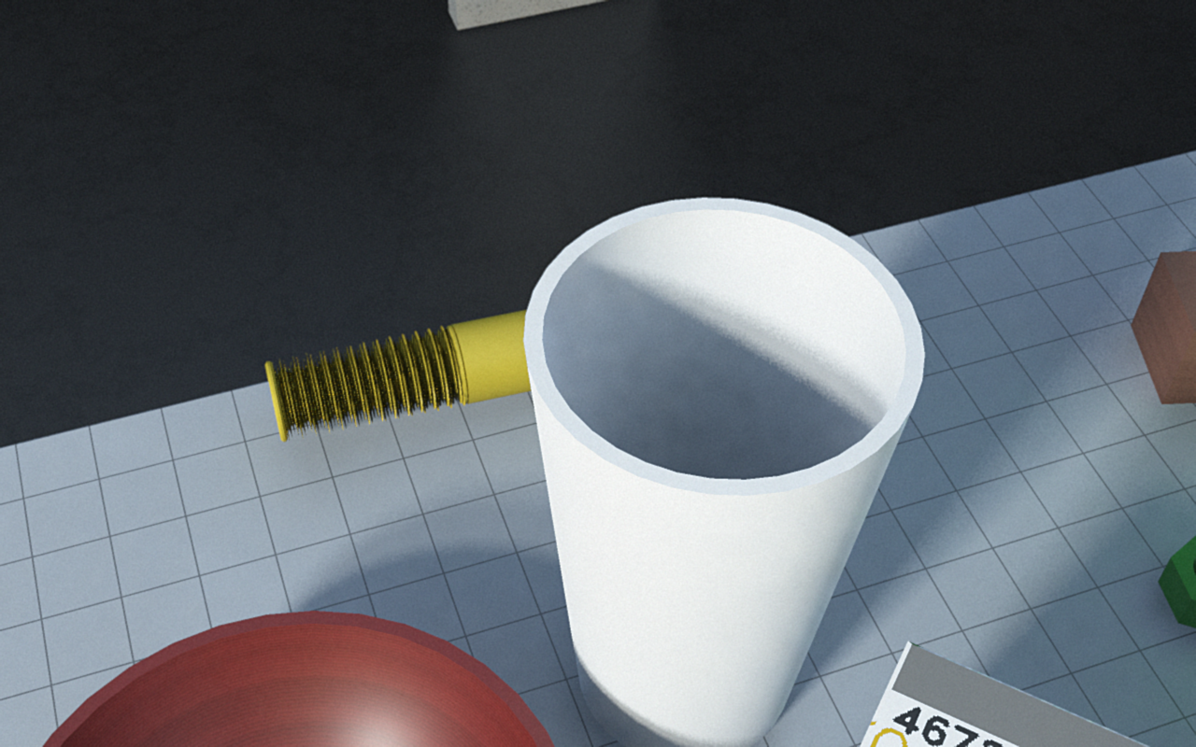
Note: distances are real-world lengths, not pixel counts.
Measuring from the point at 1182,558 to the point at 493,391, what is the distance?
16.0 centimetres

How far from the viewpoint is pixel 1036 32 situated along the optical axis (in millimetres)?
1823

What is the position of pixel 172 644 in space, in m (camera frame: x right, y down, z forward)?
(-0.083, 0.053, 0.303)

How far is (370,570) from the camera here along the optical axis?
1.153ft

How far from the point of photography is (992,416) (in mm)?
384

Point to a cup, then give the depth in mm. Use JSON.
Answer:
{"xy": [712, 394], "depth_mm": 306}

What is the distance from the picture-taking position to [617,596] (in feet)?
0.892

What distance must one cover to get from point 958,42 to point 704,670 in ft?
5.363

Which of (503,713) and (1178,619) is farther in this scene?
(1178,619)

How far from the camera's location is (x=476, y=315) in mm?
1512

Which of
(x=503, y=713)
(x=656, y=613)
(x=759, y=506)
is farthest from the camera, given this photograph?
(x=503, y=713)

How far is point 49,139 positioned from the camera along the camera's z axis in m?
1.668

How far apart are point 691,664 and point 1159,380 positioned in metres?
0.170

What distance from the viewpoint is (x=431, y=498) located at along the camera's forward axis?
0.365 meters

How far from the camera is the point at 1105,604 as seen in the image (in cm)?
34.9

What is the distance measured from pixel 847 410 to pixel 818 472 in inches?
1.93

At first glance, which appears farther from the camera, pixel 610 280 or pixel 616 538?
pixel 610 280

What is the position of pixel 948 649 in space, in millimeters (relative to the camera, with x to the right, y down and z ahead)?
(77, 60, 341)
